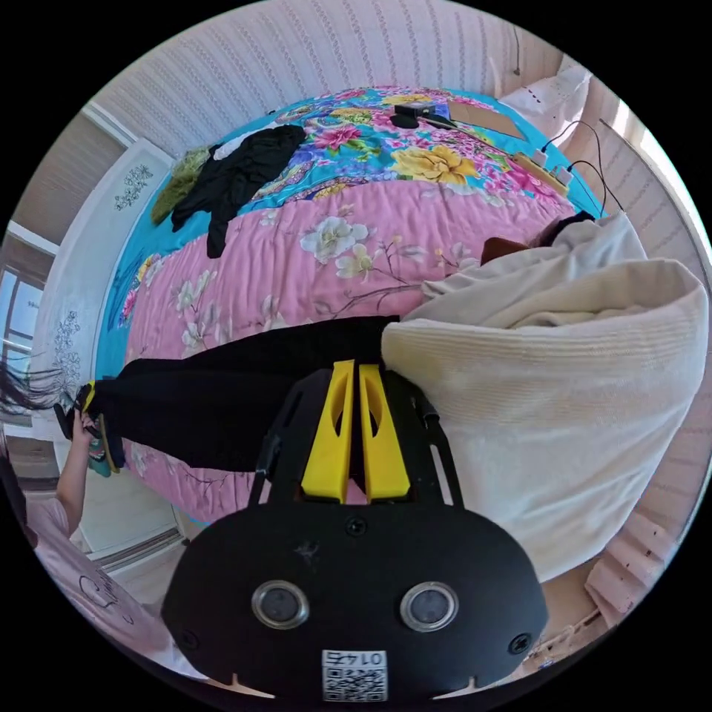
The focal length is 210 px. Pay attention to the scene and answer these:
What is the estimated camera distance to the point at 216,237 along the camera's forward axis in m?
0.504

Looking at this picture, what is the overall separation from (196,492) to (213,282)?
1.975 feet

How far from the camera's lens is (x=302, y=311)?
1.376 ft

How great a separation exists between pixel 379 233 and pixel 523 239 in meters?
0.342

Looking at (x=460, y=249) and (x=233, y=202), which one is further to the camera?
(x=233, y=202)

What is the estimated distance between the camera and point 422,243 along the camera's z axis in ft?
1.207

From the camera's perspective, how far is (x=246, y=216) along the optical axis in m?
0.490

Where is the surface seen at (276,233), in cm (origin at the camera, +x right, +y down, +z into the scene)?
(-21.4, -33.5, 45.8)

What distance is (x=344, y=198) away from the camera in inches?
16.93

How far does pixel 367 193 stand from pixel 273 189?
1.096 feet

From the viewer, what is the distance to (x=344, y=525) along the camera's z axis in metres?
0.044

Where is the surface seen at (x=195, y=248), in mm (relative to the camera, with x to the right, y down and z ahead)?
(-575, -402, 535)

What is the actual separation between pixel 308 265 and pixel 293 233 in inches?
4.61

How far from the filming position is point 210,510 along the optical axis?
1.346 ft

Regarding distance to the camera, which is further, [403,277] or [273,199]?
[273,199]

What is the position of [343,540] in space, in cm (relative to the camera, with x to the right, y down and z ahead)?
(-0.4, 4.4, 4.1)

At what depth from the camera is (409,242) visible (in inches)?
14.68

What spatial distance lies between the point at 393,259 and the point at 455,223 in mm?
180

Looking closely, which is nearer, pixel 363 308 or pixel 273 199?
pixel 363 308

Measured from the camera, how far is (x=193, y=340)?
474mm

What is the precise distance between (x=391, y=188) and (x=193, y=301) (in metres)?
0.634
